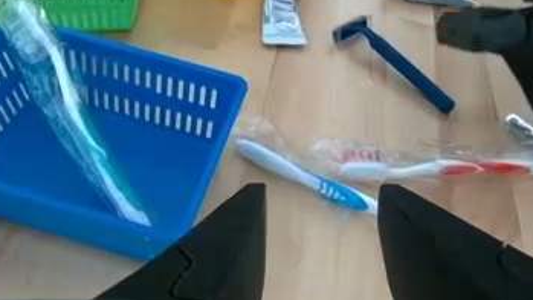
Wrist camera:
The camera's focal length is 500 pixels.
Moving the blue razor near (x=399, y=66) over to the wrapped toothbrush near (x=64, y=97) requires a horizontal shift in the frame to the left.
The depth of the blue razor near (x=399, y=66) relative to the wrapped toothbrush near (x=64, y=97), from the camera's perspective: farther.
